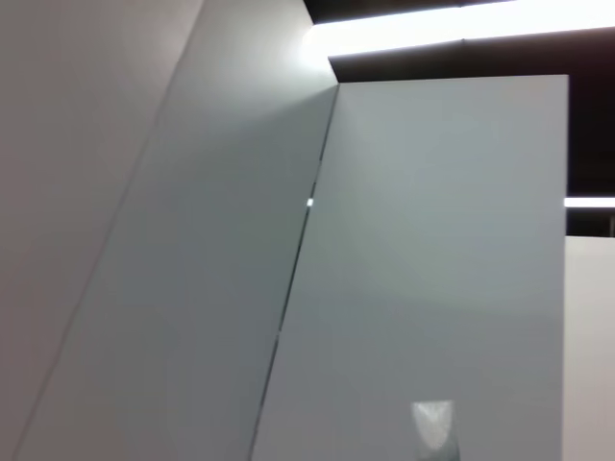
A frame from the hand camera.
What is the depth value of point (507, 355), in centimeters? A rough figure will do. Approx. 79 cm.
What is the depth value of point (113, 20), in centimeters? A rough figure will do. Approx. 56 cm.
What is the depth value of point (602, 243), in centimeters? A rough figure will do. Approx. 305 cm.
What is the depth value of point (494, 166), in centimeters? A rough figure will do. Approx. 94 cm.
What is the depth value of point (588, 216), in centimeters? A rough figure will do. Approx. 381 cm.
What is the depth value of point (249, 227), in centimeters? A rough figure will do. Approx. 80 cm.
